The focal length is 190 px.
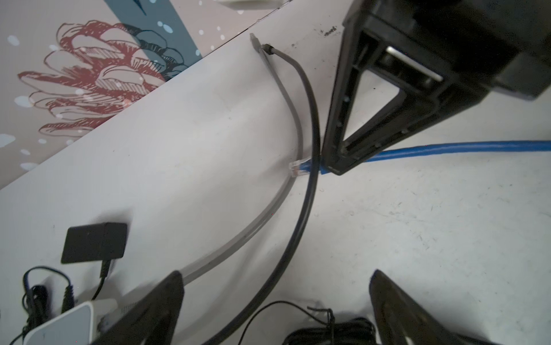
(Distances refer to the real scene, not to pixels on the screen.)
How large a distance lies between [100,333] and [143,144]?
0.703 feet

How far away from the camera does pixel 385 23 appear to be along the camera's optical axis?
75 mm

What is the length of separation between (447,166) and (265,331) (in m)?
0.207

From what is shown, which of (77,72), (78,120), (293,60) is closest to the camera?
(293,60)

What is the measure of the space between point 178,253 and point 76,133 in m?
0.352

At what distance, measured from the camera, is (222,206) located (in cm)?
21.1

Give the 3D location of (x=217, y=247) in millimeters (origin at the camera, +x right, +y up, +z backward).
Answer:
(-56, -73, -191)

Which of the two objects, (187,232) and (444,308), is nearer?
(444,308)

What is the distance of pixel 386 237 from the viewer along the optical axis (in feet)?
0.533

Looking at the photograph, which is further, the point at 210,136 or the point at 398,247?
the point at 210,136

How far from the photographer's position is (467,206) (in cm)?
16.0

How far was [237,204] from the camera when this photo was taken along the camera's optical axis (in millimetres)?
208

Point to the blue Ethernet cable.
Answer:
(447,147)

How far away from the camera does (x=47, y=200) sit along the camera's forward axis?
0.279 meters

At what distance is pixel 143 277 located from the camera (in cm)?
19.3

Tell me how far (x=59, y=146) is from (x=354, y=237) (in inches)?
20.34

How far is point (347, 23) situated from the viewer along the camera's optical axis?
8.7 cm

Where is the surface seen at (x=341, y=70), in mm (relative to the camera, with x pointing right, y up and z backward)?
(33, 44, -93)
